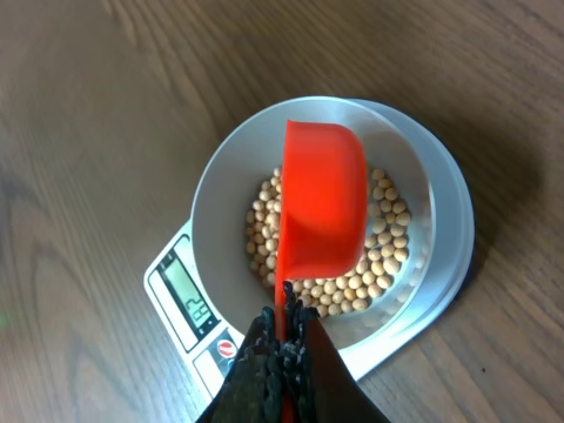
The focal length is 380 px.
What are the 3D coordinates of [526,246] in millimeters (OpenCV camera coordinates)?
(133, 19, 209)

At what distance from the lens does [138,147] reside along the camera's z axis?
0.343 metres

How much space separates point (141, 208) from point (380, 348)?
0.743 feet

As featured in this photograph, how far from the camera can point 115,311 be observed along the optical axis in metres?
0.324

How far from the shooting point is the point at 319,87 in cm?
27.7

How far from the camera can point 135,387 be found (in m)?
0.303

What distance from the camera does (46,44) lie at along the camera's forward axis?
0.432 metres

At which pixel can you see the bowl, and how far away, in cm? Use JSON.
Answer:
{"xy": [415, 202], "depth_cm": 17.3}

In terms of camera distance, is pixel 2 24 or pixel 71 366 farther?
pixel 2 24

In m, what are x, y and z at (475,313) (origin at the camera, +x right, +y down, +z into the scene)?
(0.108, 0.057, 0.214)

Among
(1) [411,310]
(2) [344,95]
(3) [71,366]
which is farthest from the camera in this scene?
(3) [71,366]

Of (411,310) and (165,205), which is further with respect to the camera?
(165,205)

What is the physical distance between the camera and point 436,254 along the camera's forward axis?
0.618 feet

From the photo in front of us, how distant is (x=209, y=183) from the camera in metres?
0.205

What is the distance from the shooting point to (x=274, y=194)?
218 millimetres

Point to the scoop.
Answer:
[324, 200]

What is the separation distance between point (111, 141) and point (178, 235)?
0.471ft

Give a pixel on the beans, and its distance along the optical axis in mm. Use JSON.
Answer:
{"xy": [375, 261], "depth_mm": 194}

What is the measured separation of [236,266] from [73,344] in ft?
0.741

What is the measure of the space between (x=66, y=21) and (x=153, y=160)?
0.760 feet
